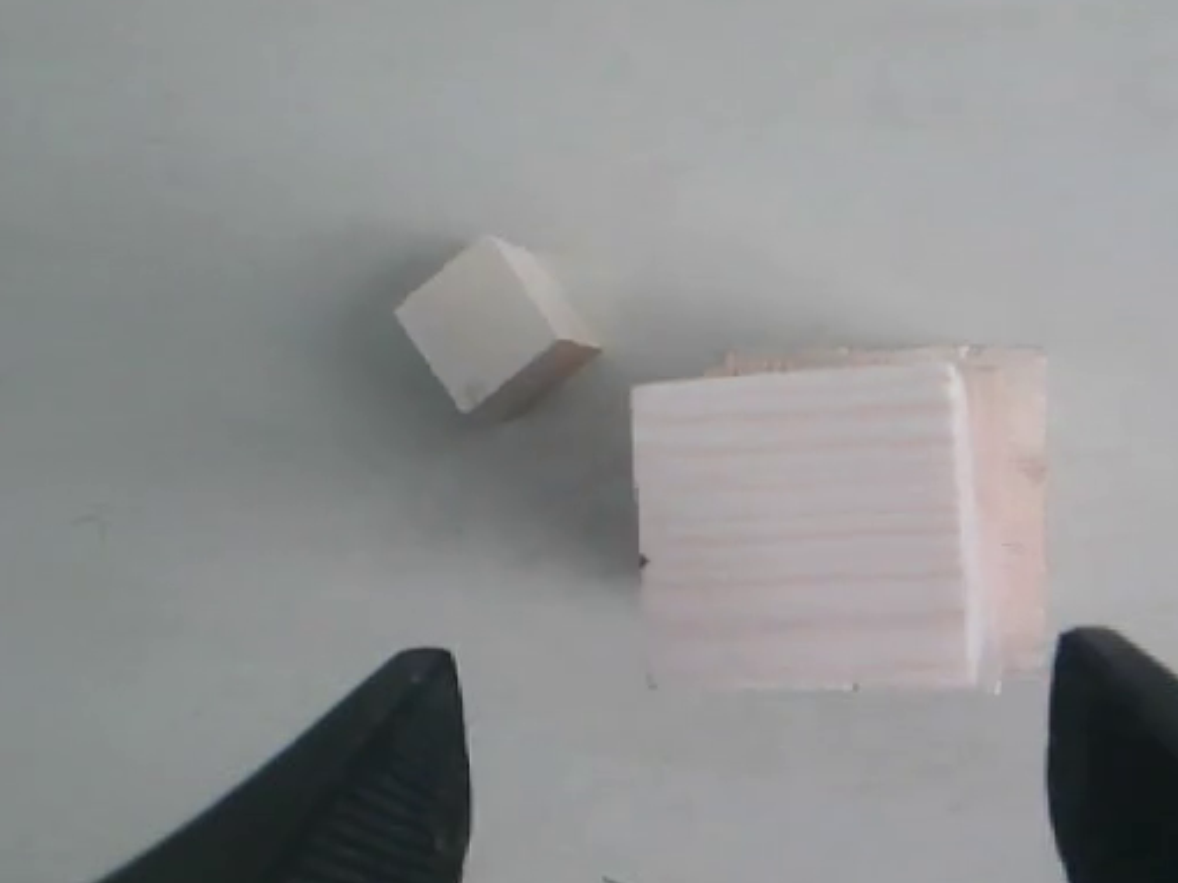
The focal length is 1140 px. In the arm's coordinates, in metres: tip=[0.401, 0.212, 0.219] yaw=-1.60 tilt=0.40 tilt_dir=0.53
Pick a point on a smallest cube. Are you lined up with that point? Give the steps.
Smallest cube: pixel (498, 324)
Going straight down, the gripper lands at: (826, 616)
Gap right in the image ≈ -0.121 m
Gap up in the image ≈ 0.054 m
Image right, in the arm's axes = (cos(yaw), sin(yaw)) = (cos(-1.60), sin(-1.60)) = (-0.029, -1.000)
Image up, in the arm's axes = (-sin(yaw), cos(yaw)) = (1.000, -0.029)
Move = gap right · image right + gap up · image up = -0.121 · (-0.029, -1.000) + 0.054 · (1.000, -0.029) = (0.058, 0.119) m
Target = tip + move = (0.401, 0.212) + (0.058, 0.119) = (0.459, 0.331) m
Distance to move = √(0.058² + 0.119²) = 0.132 m
Lined up (within 0.02 m)? 0.132 ≥ 0.02, so no
